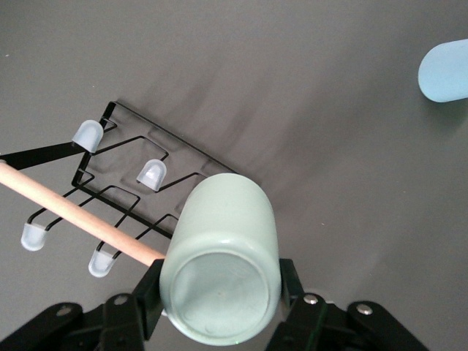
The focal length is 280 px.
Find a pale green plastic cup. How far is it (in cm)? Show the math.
Pixel: (220, 281)
Edges: (165, 259), (278, 259)
Size in pixels = 278 − 165 = 113 px
True size ≈ 5.1 cm
Depth = focal length × true size ÷ size in pixels = 280 × 5.1 ÷ 113 = 12.6 cm
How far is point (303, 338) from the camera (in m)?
0.086
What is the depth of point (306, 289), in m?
0.433
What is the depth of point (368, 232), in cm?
41.8
